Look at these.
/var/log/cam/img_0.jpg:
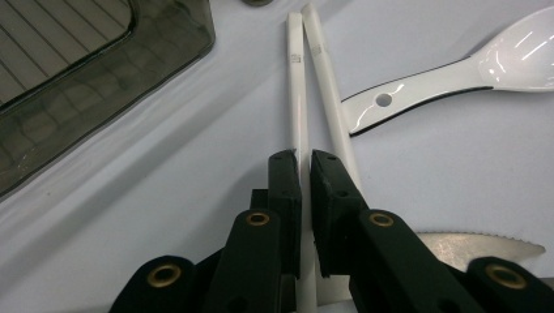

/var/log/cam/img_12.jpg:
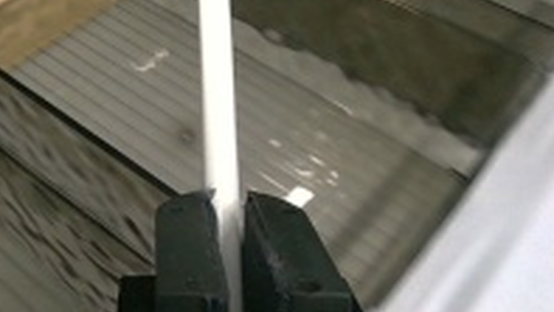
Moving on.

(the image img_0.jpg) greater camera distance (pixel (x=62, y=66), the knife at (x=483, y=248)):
Pixel (x=62, y=66)
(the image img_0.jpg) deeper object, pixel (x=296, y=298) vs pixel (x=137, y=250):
Pixel (x=137, y=250)
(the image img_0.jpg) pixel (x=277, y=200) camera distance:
7.6 cm
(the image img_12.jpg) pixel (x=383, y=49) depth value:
31.6 cm
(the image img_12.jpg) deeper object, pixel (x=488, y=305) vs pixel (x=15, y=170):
Pixel (x=488, y=305)
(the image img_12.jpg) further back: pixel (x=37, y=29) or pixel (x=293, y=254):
Pixel (x=37, y=29)
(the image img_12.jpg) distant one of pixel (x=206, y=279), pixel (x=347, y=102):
Pixel (x=347, y=102)
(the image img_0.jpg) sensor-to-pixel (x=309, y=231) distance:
8.9 cm
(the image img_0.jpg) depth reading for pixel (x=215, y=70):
13.7 cm
